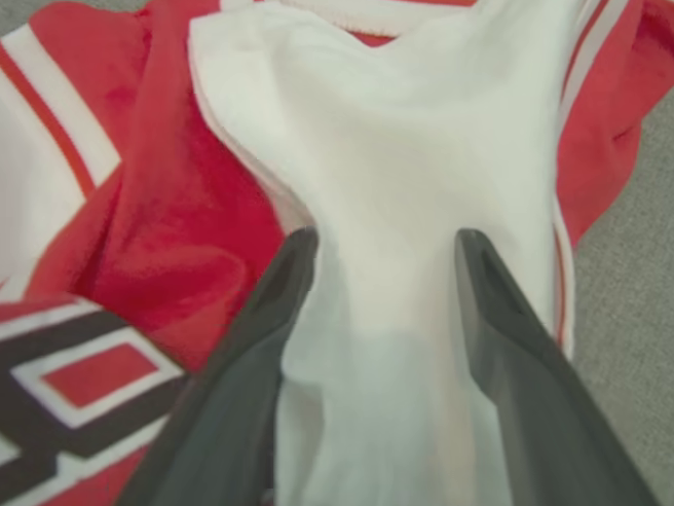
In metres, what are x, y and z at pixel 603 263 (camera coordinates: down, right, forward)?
(0.003, 0.079, 0.144)

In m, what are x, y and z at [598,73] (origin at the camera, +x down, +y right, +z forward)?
(-0.050, 0.073, 0.132)

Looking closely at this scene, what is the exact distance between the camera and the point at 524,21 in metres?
0.126

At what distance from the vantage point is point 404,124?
0.118m

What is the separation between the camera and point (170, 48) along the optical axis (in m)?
0.123

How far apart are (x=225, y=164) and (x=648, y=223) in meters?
0.129

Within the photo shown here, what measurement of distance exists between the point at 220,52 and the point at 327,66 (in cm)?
2.6

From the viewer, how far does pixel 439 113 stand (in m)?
0.118

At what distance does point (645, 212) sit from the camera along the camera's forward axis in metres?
0.152

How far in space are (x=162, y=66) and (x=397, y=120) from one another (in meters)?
0.058

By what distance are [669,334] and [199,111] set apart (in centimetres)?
14.4

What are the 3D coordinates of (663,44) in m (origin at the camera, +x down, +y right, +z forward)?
(-0.064, 0.101, 0.145)

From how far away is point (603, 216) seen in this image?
0.149 metres

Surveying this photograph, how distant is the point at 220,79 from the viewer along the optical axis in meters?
0.117

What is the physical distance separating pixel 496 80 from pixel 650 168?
7.5cm

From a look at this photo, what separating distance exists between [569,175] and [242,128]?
8.6 centimetres

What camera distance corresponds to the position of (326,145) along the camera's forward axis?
118 millimetres

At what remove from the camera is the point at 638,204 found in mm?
152
